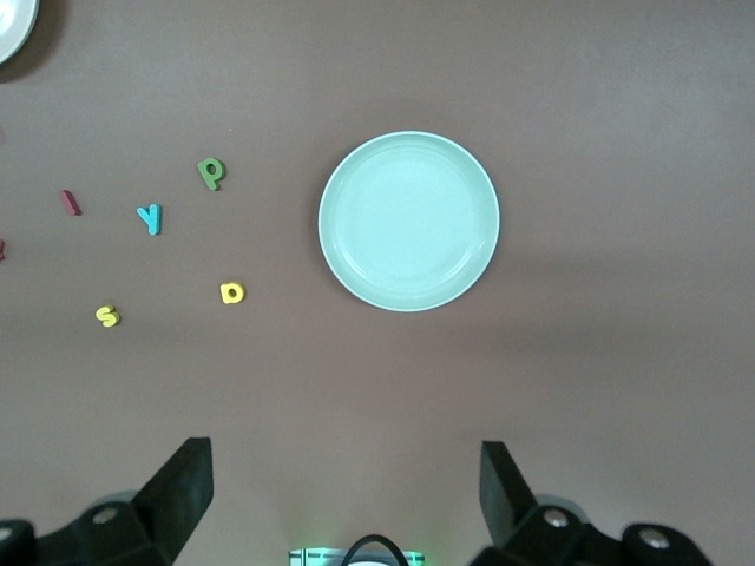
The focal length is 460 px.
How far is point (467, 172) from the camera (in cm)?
49.3
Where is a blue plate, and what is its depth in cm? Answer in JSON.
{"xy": [409, 217], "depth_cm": 51.7}
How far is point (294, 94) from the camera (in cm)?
48.4
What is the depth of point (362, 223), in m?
0.517
